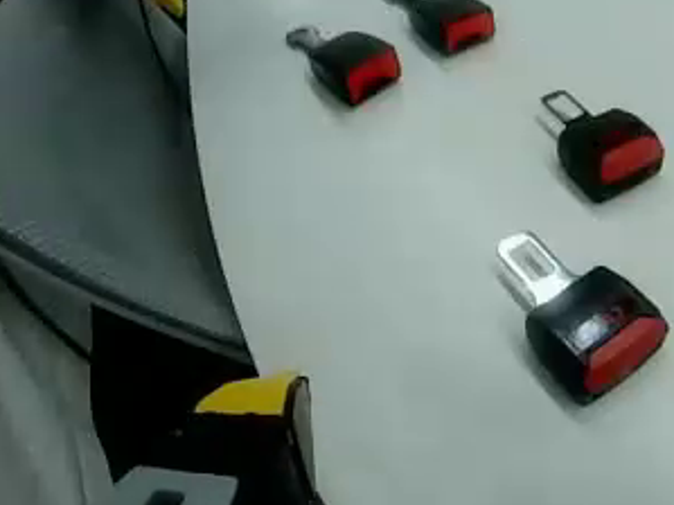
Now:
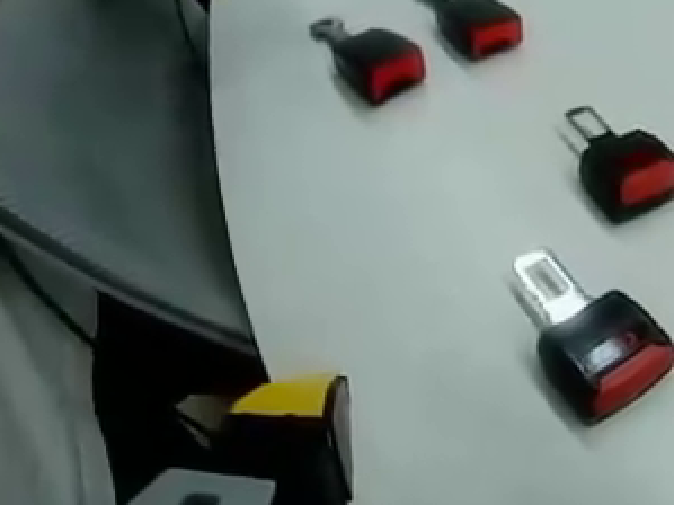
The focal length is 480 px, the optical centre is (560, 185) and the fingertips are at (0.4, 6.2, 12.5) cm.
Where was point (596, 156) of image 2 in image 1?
[573, 138]
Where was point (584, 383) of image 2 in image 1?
[574, 361]
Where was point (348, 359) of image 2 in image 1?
[336, 351]
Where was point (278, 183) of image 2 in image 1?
[261, 188]
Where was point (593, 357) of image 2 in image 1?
[581, 333]
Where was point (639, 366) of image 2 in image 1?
[628, 340]
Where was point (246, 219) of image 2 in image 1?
[234, 228]
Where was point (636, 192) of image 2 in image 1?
[616, 170]
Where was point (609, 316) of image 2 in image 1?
[595, 292]
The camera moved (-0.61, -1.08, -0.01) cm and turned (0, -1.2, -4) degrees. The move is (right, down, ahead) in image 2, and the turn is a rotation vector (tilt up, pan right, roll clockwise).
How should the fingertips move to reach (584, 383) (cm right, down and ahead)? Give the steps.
Same point in image 1: (574, 361)
Lens distortion: too large to triangulate
Estimated depth ≈ 19.5 cm
Right of the camera ≈ 1.0 cm
Down from the camera ≈ 8.5 cm
From the fingertips = (right, down, depth) - fingertips = (1.0, 8.5, 19.5) - (0.4, 6.2, 12.5) = (0.6, 2.3, 7.0) cm
Between the fingers? no
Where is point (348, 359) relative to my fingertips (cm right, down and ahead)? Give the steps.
Same point in image 1: (336, 351)
Lens distortion: too large to triangulate
Estimated depth ≈ 21.3 cm
Right of the camera ≈ -10.7 cm
Down from the camera ≈ 8.7 cm
From the fingertips = (right, down, depth) - fingertips = (-10.7, 8.7, 21.3) - (0.4, 6.2, 12.5) = (-11.1, 2.5, 8.8) cm
Between the fingers? no
